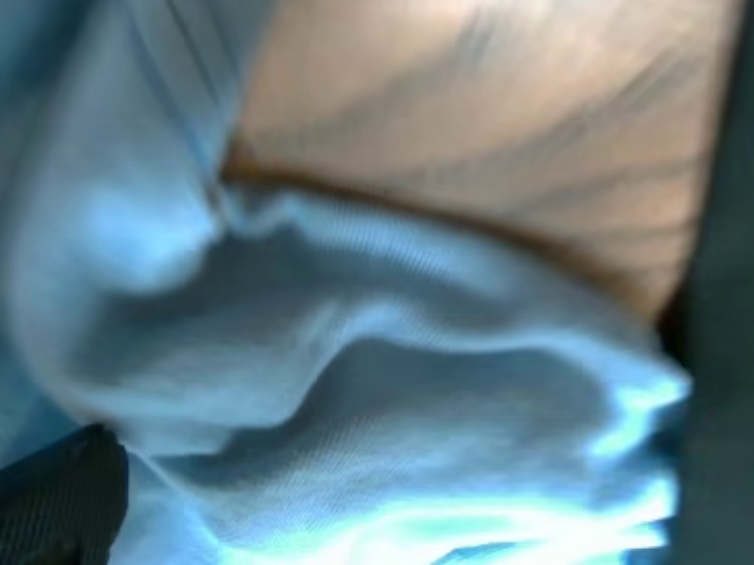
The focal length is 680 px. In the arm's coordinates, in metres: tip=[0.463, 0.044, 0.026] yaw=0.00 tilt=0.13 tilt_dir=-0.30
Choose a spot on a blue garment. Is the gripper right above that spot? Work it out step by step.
Blue garment: at (382, 400)
Going straight down, the gripper lands at: (429, 349)
Gap right in the picture ≈ -0.009 m
Gap up in the picture ≈ -0.008 m
Picture right, in the arm's axes = (cos(yaw), sin(yaw)) = (cos(0.00), sin(0.00)) = (1.000, 0.000)
Picture up, in the arm's axes = (-sin(yaw), cos(yaw)) = (0.000, 1.000)
Move = gap right × picture right + gap up × picture up = -0.009 × (1.000, 0.000) + (-0.008) × (0.000, 1.000) = (-0.009, -0.008) m
Target = tip + move = (0.463, 0.044) + (-0.009, -0.008) = (0.454, 0.036) m
Distance to move = √((-0.009)² + (-0.008)²) = 0.012 m
Lined up (within 0.02 m)? 0.012 < 0.02, so yes
